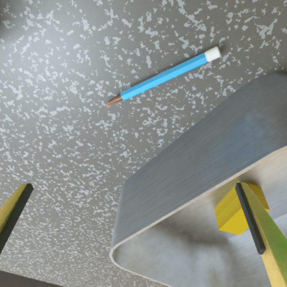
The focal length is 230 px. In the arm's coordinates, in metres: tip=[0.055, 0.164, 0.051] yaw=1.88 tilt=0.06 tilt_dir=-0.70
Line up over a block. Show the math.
Block: at (234, 211)
Spot straight below the gripper: (147, 86)
Gap right in the picture ≈ 0.105 m
Gap up in the picture ≈ -0.153 m
Picture right, in the arm's axes = (cos(yaw), sin(yaw)) = (cos(1.88), sin(1.88)) = (-0.304, 0.953)
Picture up, in the arm's axes = (-sin(yaw), cos(yaw)) = (-0.953, -0.304)
Move = gap right × picture right + gap up × picture up = 0.105 × (-0.304, 0.953) + (-0.153) × (-0.953, -0.304) = (0.114, 0.147) m
Target = tip + move = (0.055, 0.164) + (0.114, 0.147) = (0.169, 0.311) m
Length of the move = √(0.114² + 0.147²) = 0.186 m
Already lined up (within 0.02 m)? 0.186 ≥ 0.02, so no
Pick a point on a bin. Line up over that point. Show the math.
Bin: at (220, 158)
Spot straight below the gripper: (147, 86)
Gap right in the picture ≈ 0.061 m
Gap up in the picture ≈ -0.032 m
Picture right, in the arm's axes = (cos(yaw), sin(yaw)) = (cos(1.88), sin(1.88)) = (-0.304, 0.953)
Picture up, in the arm's axes = (-sin(yaw), cos(yaw)) = (-0.953, -0.304)
Move = gap right × picture right + gap up × picture up = 0.061 × (-0.304, 0.953) + (-0.032) × (-0.953, -0.304) = (0.012, 0.068) m
Target = tip + move = (0.055, 0.164) + (0.012, 0.068) = (0.067, 0.232) m
Length of the move = √(0.012² + 0.068²) = 0.069 m
Already lined up (within 0.02 m)? 0.069 ≥ 0.02, so no
